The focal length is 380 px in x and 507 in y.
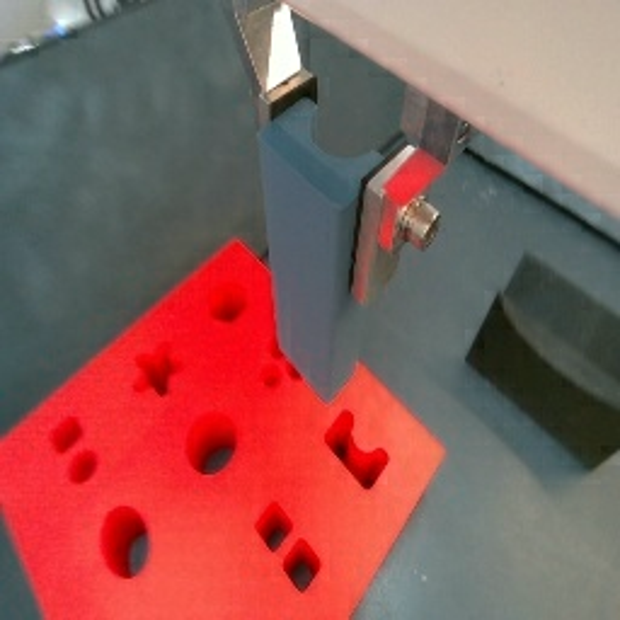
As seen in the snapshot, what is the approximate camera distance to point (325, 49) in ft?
1.461

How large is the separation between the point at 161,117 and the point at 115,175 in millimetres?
60

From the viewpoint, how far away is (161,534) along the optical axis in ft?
0.782

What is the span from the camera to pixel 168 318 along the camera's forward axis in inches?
12.46

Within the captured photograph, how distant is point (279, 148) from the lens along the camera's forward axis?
0.409ft

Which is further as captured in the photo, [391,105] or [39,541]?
[391,105]

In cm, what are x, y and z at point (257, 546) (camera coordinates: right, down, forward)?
(-2.8, 10.9, 23.6)

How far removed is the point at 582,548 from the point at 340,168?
310mm

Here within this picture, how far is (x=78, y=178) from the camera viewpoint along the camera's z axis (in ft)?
1.029

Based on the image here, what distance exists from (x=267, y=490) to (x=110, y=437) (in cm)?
11.7

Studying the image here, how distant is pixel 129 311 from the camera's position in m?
0.340

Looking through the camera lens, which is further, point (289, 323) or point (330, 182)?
point (289, 323)

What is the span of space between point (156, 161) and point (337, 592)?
0.303 m

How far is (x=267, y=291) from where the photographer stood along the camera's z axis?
13.05 inches

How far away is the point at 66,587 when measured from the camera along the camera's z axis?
22.4cm

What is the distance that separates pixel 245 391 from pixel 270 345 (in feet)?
0.117

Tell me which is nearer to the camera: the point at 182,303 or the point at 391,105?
the point at 182,303

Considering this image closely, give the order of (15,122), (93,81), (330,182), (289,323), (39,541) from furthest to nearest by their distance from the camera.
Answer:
(93,81)
(15,122)
(39,541)
(289,323)
(330,182)

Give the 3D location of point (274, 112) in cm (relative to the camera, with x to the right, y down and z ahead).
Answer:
(-1.0, -5.2, 13.0)

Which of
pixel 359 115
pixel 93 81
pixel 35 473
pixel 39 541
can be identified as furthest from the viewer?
pixel 359 115

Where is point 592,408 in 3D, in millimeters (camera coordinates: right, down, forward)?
(220, 54, 286)

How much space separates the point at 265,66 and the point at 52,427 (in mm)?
255

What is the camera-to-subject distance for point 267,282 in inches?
13.27
